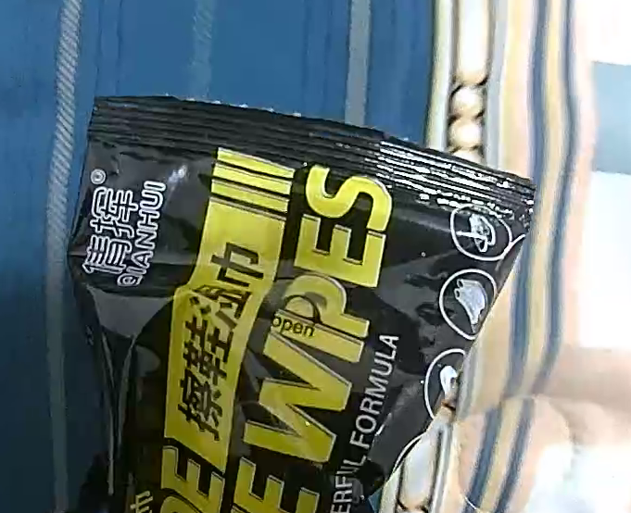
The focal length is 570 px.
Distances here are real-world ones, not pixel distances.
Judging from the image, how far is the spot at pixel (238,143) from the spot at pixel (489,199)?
3.9 centimetres
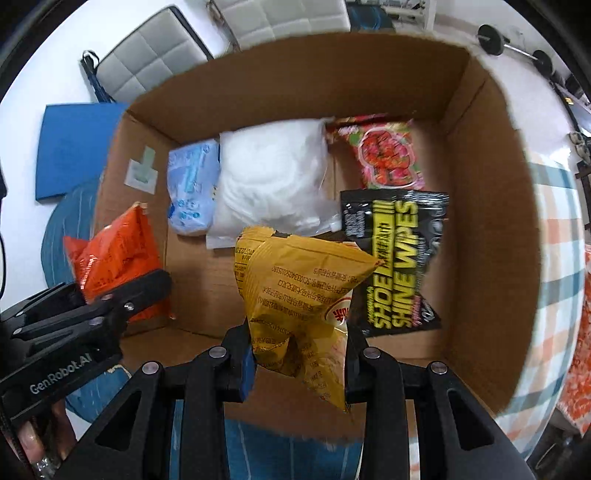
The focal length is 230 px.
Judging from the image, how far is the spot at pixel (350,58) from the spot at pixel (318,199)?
12.7 centimetres
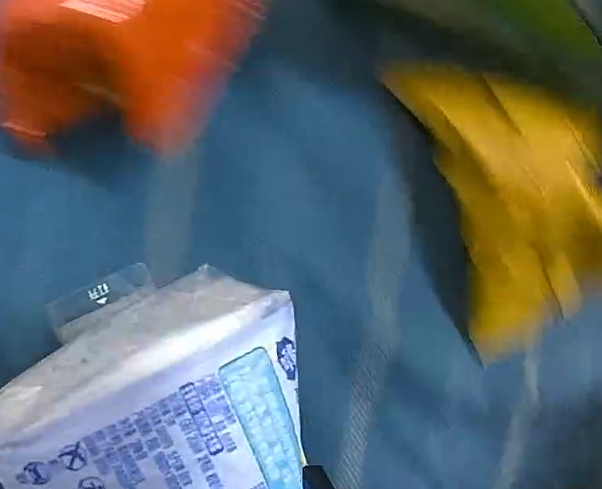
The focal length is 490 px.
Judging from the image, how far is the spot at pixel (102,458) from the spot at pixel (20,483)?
1.6 centimetres
